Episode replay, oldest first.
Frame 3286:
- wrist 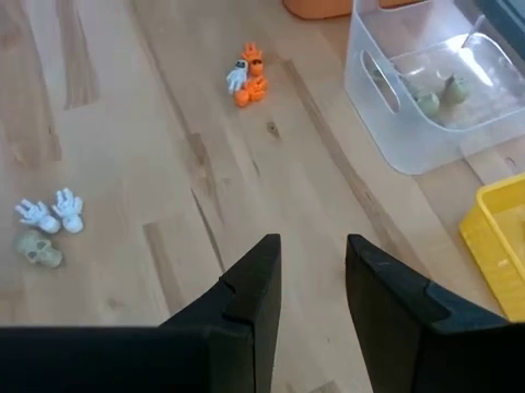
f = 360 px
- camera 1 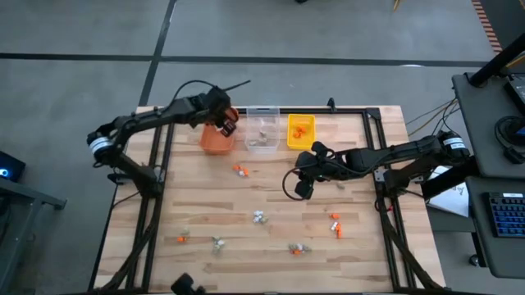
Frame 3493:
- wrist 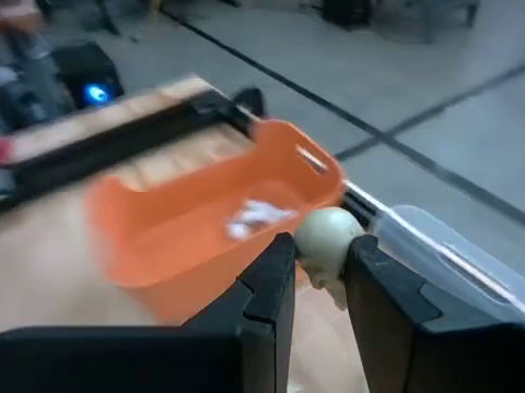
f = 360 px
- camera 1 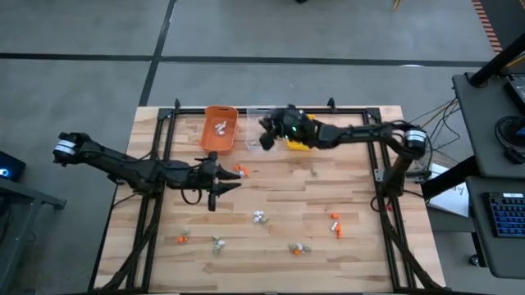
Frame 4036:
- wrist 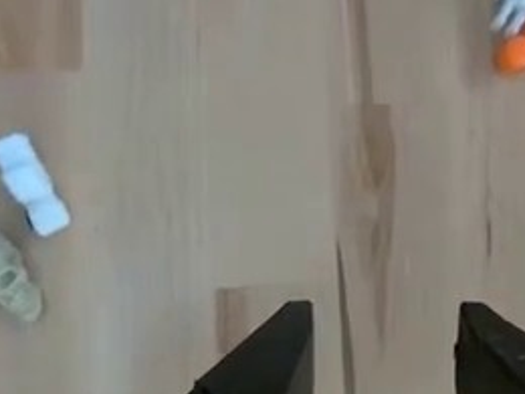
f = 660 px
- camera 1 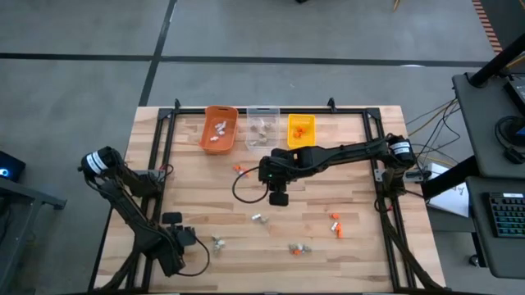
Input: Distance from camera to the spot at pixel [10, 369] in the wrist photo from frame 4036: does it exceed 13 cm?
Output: yes
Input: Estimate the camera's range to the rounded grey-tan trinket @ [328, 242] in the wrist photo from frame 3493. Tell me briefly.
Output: I'd estimate 10.3 cm.
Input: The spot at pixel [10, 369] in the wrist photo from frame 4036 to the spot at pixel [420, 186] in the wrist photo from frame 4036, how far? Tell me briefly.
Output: About 15.6 cm, straight-line.
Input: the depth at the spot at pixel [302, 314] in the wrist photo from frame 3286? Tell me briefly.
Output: It's about 25.3 cm away.
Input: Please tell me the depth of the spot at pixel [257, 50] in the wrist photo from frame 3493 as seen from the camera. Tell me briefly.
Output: Looks like 306.6 cm.
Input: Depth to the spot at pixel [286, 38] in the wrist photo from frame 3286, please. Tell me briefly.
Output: Around 35.4 cm.
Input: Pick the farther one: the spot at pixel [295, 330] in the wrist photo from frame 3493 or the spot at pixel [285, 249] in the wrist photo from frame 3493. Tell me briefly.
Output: Looks like the spot at pixel [295, 330] in the wrist photo from frame 3493.
